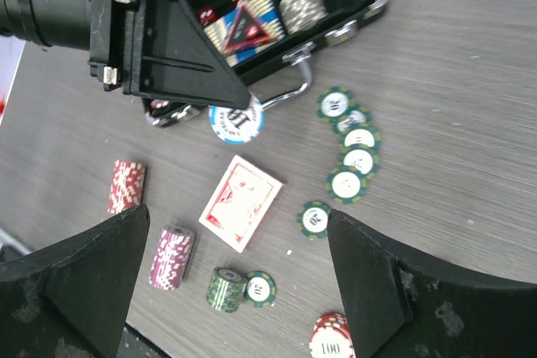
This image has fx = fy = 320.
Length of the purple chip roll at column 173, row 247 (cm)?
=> 7.3 cm.
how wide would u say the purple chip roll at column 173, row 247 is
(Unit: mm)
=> Best guess: 39 mm.
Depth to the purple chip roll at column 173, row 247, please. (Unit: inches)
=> I'd estimate 14.7 in.
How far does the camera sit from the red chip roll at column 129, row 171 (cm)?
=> It's roughly 41.4 cm from the lens.
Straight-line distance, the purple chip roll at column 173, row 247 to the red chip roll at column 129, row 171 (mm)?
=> Straight line: 117 mm.
